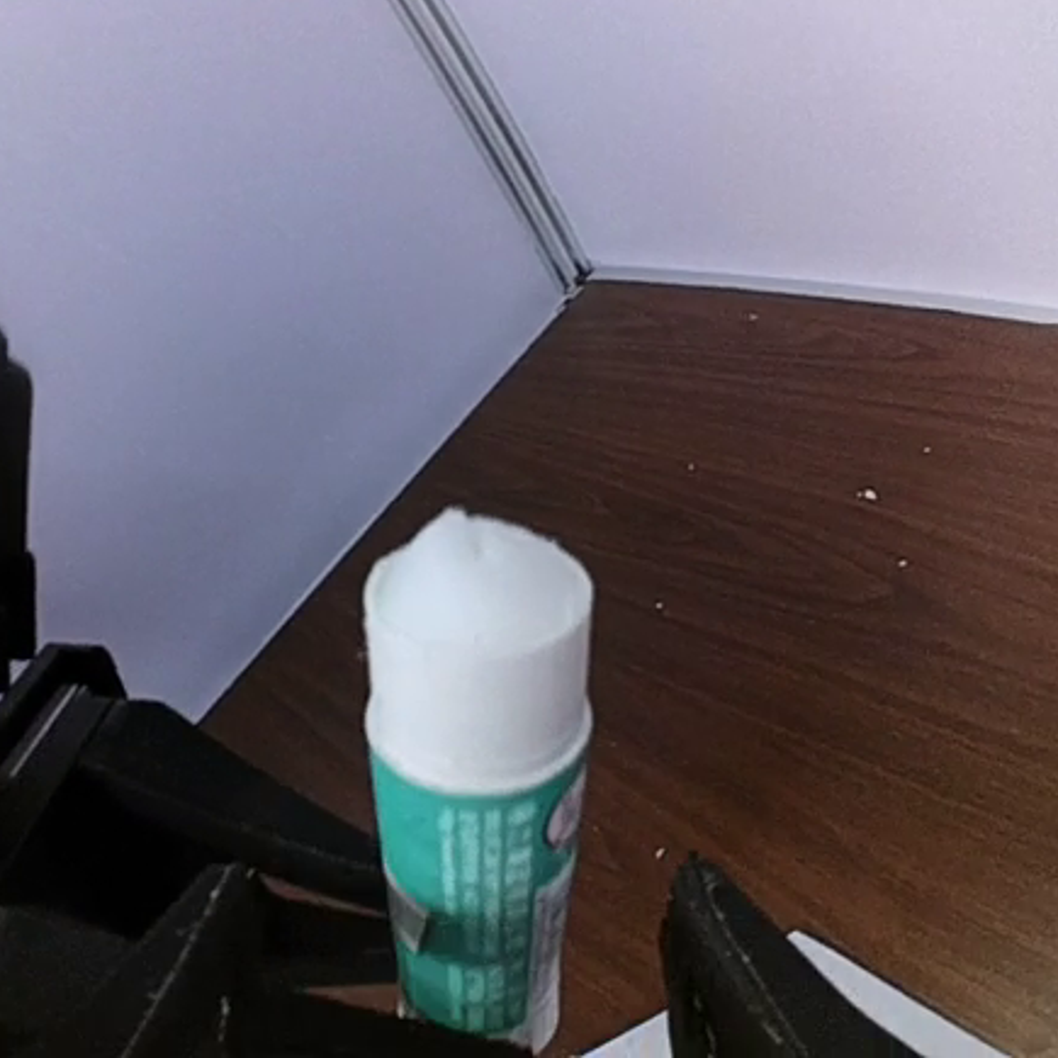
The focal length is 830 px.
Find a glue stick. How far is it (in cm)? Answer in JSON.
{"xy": [480, 606], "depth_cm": 7.2}
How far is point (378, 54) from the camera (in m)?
0.66
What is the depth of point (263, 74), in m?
0.60
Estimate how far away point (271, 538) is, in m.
0.68
